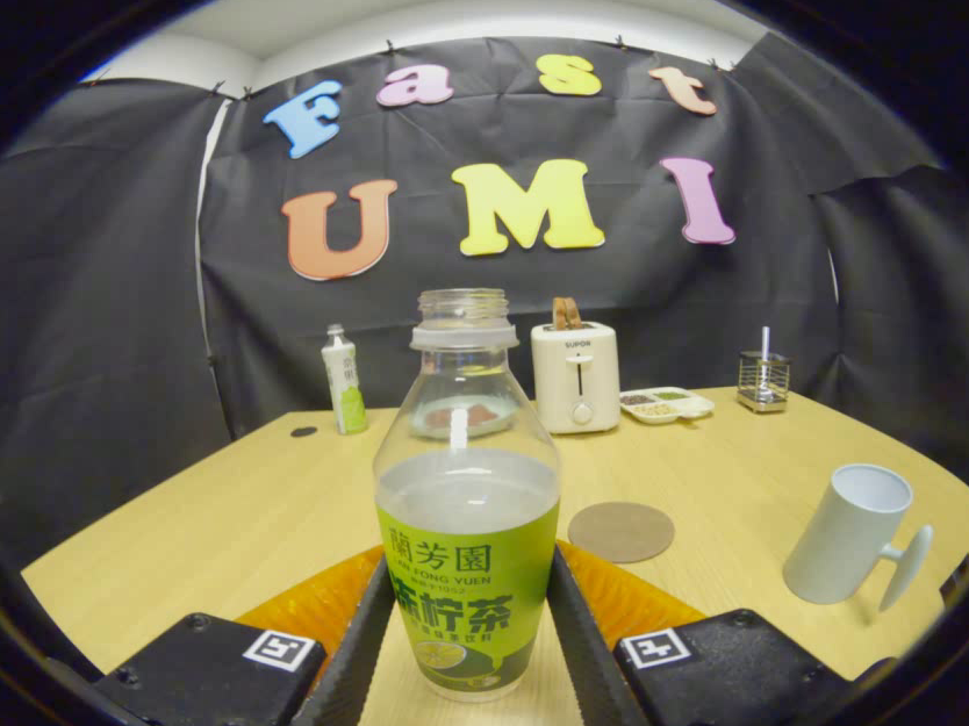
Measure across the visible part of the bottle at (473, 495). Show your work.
Real size: about 5.3 cm
Opposite edges: (375, 495), (559, 495)
Size in pixels = 559 - 375 = 184 px
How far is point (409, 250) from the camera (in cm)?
79.8
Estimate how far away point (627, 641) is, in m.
0.064
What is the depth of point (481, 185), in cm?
75.6
